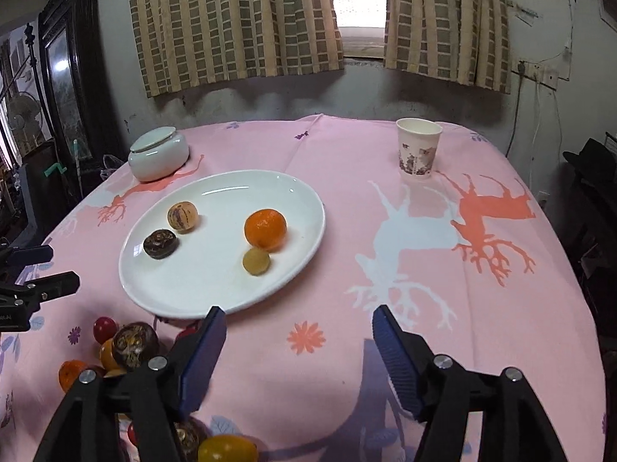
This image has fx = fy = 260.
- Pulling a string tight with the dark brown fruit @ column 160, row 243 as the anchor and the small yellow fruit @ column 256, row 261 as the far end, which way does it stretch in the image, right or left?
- right
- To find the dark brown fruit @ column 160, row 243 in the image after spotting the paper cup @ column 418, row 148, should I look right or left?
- left
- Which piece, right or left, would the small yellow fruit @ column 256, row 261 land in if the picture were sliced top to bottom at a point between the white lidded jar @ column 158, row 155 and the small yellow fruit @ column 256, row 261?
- right
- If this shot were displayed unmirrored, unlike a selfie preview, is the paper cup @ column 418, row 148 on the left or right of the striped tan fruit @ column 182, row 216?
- right
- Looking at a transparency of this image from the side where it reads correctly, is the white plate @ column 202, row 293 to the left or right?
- left
